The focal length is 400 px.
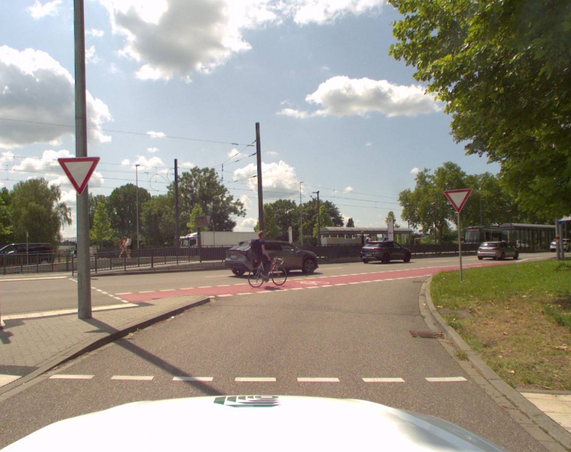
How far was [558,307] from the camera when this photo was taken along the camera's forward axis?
309 inches

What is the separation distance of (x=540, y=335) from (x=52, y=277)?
1795cm

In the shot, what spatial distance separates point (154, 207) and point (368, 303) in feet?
232

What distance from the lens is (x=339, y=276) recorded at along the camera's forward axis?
1736 centimetres

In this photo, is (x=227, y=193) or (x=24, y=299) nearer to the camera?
(x=24, y=299)

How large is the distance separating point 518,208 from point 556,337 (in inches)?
164

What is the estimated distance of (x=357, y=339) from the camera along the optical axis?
21.0 ft

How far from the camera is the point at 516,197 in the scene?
981cm

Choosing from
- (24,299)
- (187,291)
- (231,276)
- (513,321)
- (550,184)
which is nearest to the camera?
(513,321)

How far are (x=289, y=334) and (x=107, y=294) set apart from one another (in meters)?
7.20

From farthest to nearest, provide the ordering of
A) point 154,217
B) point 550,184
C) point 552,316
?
point 154,217 > point 550,184 > point 552,316

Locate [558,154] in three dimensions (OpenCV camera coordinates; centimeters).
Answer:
(532, -138, 866)

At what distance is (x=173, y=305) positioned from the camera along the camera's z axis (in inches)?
356

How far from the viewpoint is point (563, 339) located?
602 centimetres

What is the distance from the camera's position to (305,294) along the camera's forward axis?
38.8 ft

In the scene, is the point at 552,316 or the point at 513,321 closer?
the point at 552,316

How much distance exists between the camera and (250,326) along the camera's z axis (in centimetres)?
732

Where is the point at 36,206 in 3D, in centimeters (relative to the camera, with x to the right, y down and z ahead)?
(-4116, -318, 6081)

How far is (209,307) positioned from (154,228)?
2742 inches

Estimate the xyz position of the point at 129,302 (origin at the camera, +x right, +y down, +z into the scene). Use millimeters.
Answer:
(-4109, 1963, 9849)

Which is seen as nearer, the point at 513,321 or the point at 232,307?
the point at 513,321

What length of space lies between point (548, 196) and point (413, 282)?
7221 millimetres

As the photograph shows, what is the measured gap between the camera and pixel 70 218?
6768cm
